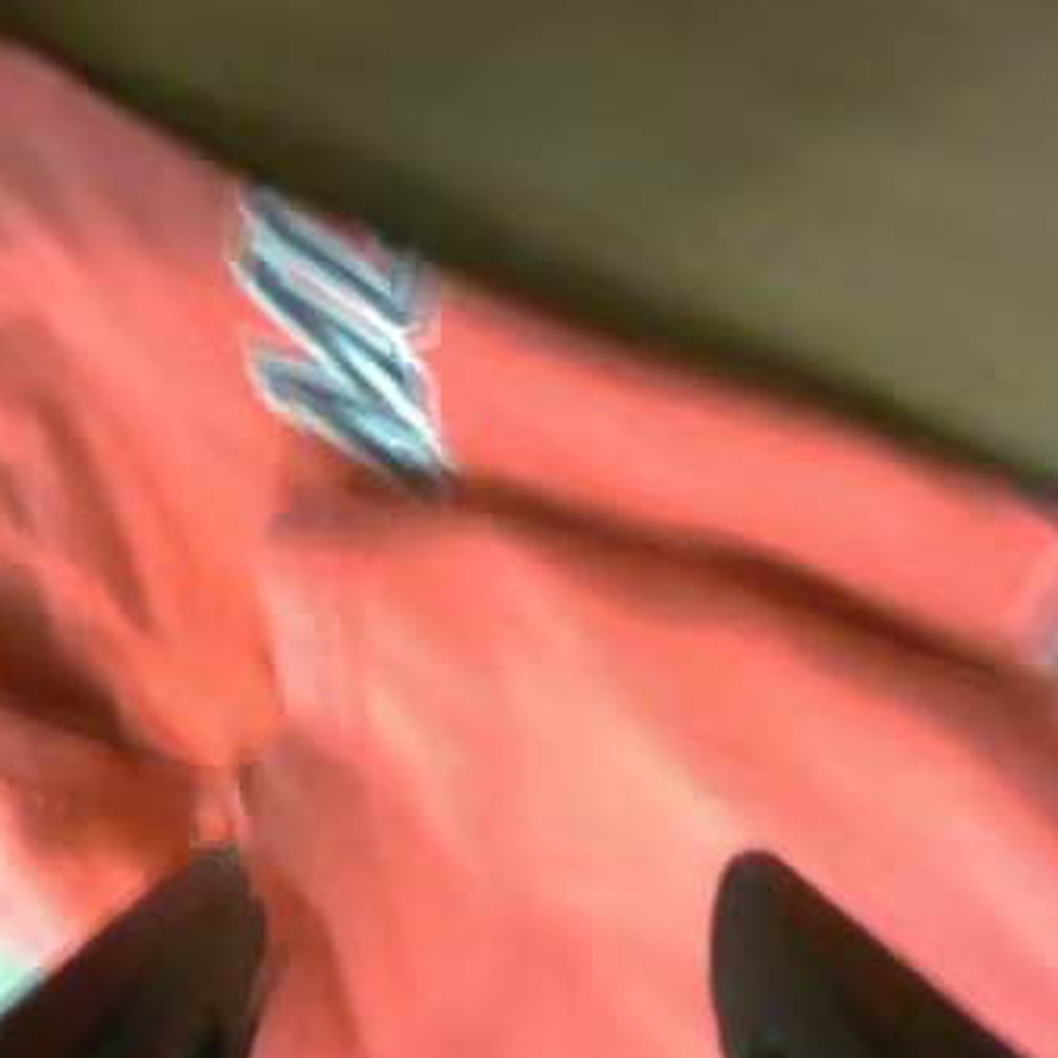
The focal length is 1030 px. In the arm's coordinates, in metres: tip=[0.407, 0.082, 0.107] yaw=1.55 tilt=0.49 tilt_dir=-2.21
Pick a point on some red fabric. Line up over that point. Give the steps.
Red fabric: pixel (719, 637)
Where the gripper would land: (697, 651)
Gap right in the image ≈ 0.003 m
Gap up in the image ≈ 0.003 m
Image right, in the arm's axes = (cos(yaw), sin(yaw)) = (cos(1.55), sin(1.55)) = (0.021, 1.000)
Image up, in the arm's axes = (-sin(yaw), cos(yaw)) = (-1.000, 0.021)
Move = gap right * image right + gap up * image up = 0.003 * (0.021, 1.000) + 0.003 * (-1.000, 0.021) = (-0.003, 0.003) m
New position = tip + move = (0.407, 0.082) + (-0.003, 0.003) = (0.404, 0.085) m
Distance to move = sqrt((-0.003)^2 + 0.003^2) = 0.004 m
Already lined up (within 0.02 m)? 0.004 < 0.02, so yes
